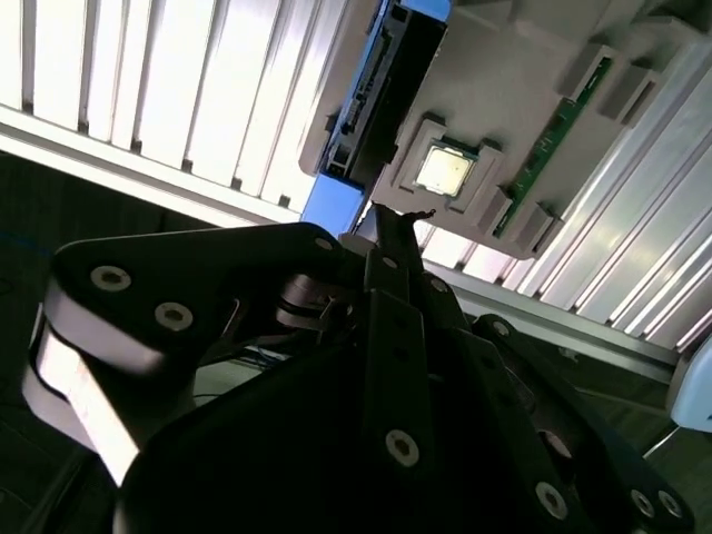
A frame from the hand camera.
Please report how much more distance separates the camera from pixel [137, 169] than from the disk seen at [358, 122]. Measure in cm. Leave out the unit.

17.2

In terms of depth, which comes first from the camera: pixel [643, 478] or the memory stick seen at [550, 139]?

pixel [643, 478]

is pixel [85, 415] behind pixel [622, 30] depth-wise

No

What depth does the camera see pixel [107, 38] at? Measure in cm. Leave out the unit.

29.6

